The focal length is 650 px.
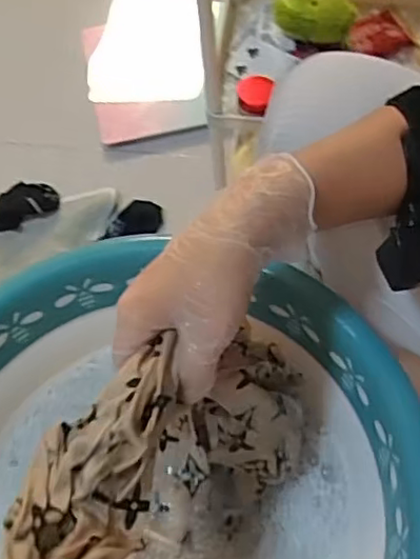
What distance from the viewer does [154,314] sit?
0.346 meters

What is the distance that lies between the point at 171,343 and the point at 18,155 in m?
0.735

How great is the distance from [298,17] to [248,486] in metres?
0.473

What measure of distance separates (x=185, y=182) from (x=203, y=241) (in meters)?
0.655

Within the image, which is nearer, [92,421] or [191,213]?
[92,421]

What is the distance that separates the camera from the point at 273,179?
33.4cm

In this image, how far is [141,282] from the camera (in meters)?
0.350

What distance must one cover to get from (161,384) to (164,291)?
50 millimetres

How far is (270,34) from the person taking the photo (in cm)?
72.1

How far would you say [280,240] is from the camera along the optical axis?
1.124 ft

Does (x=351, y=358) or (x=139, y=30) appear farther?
(x=139, y=30)

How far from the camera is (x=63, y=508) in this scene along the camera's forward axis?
0.317m

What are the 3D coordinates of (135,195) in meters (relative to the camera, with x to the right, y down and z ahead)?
(-0.110, -0.125, 0.970)

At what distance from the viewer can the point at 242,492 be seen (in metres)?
0.495

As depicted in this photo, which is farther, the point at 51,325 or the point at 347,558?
the point at 51,325

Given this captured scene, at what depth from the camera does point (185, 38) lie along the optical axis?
3.759 ft

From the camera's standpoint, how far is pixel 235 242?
330mm

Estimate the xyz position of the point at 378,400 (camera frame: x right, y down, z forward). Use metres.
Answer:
(0.114, 0.082, 0.432)

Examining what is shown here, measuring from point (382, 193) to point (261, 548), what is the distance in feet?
0.923

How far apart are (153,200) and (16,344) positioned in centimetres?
49.5

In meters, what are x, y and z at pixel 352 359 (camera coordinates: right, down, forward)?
(0.099, 0.056, 0.444)

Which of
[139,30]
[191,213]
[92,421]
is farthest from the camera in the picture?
[139,30]

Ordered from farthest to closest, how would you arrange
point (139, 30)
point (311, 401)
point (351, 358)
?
point (139, 30), point (311, 401), point (351, 358)
